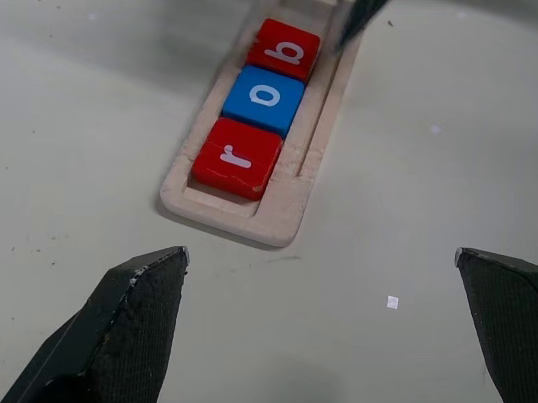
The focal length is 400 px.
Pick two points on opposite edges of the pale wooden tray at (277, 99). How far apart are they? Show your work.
Real size ≈ 6.1 cm
Edge pixels: (216, 75), (334, 122)
Size in the image = √((334 - 216)² + (122 - 75)²) = 127 px
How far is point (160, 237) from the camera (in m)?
0.155
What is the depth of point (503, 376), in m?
0.082
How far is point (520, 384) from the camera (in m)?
0.076
